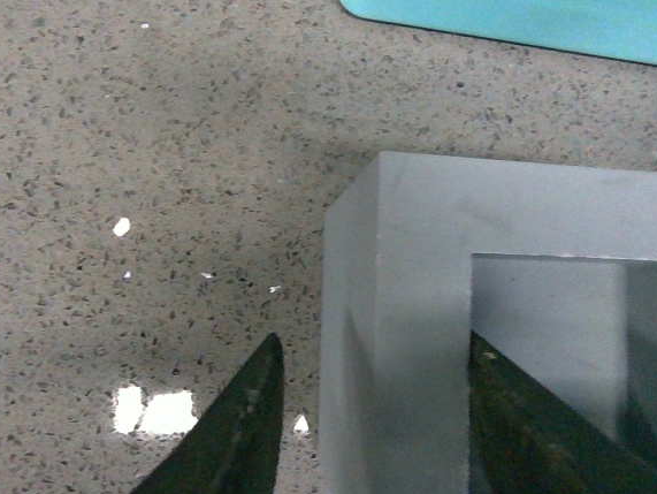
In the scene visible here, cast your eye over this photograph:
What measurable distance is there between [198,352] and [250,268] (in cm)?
3.5

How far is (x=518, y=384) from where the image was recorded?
0.261ft

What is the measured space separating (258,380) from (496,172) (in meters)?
0.064

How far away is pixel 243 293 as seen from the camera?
16.3 centimetres

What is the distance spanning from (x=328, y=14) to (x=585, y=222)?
12.9 cm

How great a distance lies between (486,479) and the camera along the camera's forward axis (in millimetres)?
89

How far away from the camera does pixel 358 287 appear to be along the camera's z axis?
0.349 ft

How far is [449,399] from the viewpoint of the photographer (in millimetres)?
90

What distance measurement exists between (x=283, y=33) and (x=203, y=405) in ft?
0.458

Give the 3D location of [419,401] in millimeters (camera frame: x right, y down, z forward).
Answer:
(18, 30, 89)

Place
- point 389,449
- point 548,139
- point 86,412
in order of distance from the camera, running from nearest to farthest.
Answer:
point 389,449
point 86,412
point 548,139

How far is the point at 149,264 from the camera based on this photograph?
0.523ft

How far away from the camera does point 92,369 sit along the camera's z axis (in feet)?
0.503

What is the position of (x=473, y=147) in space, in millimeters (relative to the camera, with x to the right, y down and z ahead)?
(57, -39, 183)

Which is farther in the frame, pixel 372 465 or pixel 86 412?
pixel 86 412

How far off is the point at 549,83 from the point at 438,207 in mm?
133

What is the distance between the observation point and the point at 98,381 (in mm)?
153

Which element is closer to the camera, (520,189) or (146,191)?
(520,189)

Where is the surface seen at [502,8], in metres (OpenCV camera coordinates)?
(0.060, -0.082, 0.162)

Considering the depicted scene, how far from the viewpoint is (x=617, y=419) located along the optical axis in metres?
0.112

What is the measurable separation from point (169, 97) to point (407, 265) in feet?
0.392

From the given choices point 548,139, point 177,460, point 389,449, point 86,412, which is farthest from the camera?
point 548,139
